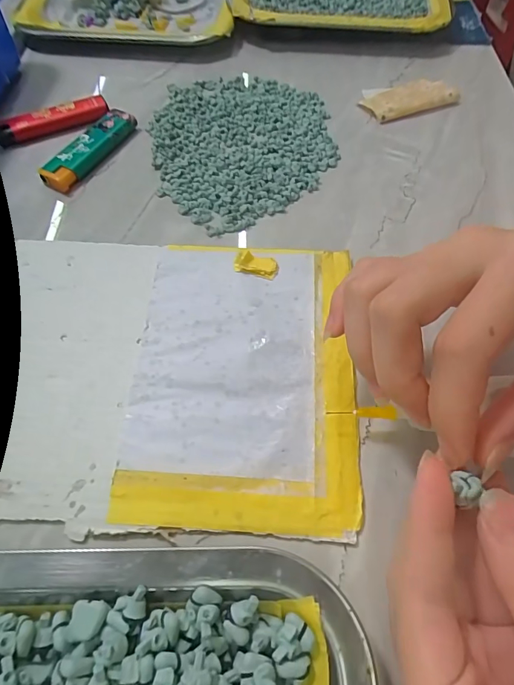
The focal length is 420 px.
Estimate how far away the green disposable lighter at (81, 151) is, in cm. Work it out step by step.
Edge pixels: (47, 187), (132, 115)
Actual span ≈ 7.7 cm
Span in pixels = √((132 − 47)² + (187 − 115)²) = 111 px
Depth = focal length × actual span ÷ span in pixels = 420 × 7.7 ÷ 111 = 29.1 cm
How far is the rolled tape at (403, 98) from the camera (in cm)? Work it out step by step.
Edge pixels: (364, 109), (457, 89)
Actual span ≈ 7.4 cm
Span in pixels = √((457 − 364)² + (109 − 89)²) = 95 px
Depth = focal length × actual span ÷ span in pixels = 420 × 7.4 ÷ 95 = 32.7 cm
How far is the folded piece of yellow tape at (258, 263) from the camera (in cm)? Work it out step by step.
Edge pixels: (234, 259), (278, 269)
Actual span ≈ 2.6 cm
Span in pixels = √((278 − 234)² + (269 − 259)²) = 45 px
Depth = focal length × actual span ÷ span in pixels = 420 × 2.6 ÷ 45 = 24.3 cm
